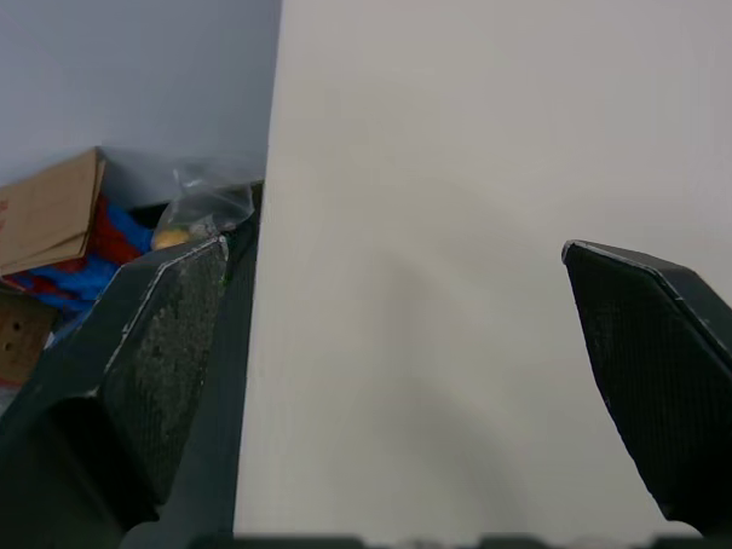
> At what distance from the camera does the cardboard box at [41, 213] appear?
Close to 34.3 in.
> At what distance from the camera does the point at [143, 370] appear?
Close to 2.4 in.
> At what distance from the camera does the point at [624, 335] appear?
Close to 3.0 in.
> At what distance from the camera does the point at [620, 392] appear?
Close to 3.1 in.
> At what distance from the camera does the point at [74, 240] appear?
Close to 32.2 in.
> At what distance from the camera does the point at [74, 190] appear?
Close to 34.1 in.
